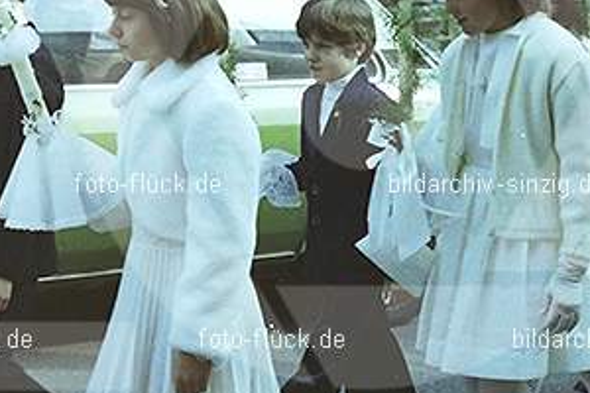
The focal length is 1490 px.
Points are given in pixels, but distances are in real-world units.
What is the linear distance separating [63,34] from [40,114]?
2.28 m

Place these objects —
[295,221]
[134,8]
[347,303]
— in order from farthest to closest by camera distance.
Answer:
[295,221], [347,303], [134,8]

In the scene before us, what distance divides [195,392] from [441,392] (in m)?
2.62

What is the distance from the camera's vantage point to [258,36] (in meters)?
6.94

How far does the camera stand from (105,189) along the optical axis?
3.87 m

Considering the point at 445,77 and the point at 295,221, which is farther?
the point at 295,221

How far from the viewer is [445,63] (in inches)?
162

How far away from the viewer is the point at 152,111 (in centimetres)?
356

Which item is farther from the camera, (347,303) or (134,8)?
(347,303)

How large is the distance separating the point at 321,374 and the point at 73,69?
217cm

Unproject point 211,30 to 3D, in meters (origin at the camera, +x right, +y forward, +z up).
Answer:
(-0.20, 3.62, 0.40)

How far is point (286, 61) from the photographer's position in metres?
6.93

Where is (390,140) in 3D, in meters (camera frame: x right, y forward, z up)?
(0.28, 4.31, 0.16)

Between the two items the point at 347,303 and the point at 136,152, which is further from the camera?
the point at 347,303

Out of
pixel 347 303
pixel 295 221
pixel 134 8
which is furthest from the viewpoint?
pixel 295 221

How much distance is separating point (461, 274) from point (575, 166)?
0.44m

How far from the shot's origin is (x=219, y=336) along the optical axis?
3.44 m

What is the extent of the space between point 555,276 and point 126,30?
1.25 m

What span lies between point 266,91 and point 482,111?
2.91 metres

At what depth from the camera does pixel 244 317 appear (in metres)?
3.59

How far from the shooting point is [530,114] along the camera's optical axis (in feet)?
12.8

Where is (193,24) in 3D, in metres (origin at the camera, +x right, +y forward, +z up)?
(-0.24, 3.59, 0.41)

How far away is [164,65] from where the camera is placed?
11.9 feet
